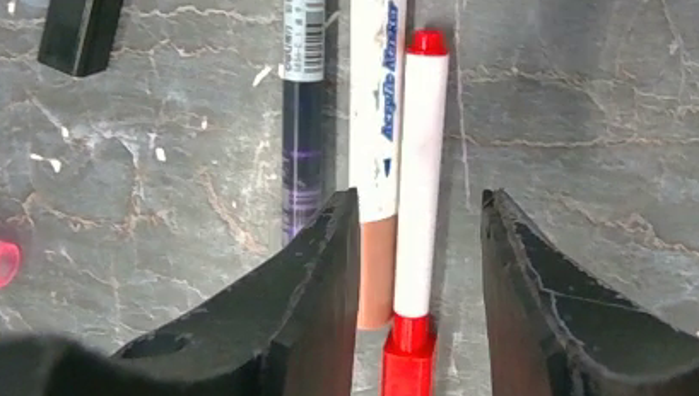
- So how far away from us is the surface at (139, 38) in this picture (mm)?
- Approximately 189 mm.
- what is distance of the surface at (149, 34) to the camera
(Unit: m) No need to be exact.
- About 0.19 m from the camera.
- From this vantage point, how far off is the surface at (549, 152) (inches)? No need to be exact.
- I'd estimate 7 in.
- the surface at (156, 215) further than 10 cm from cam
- yes
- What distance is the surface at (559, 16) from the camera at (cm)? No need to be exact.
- Close to 16 cm.
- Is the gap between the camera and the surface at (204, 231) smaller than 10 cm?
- no
